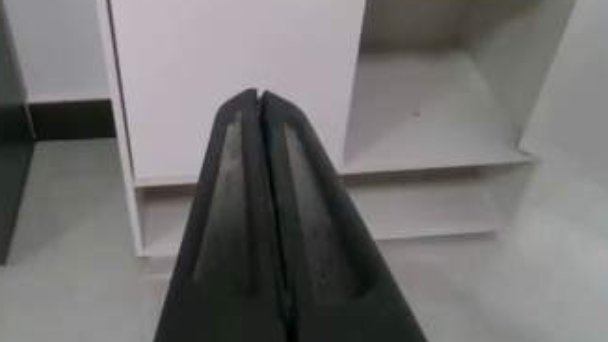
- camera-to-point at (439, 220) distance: 80.6 cm.
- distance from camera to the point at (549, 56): 68.0 cm.
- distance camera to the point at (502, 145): 74.7 cm.
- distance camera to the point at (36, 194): 79.2 cm.
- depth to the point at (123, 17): 52.0 cm.
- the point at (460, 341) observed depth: 72.8 cm.
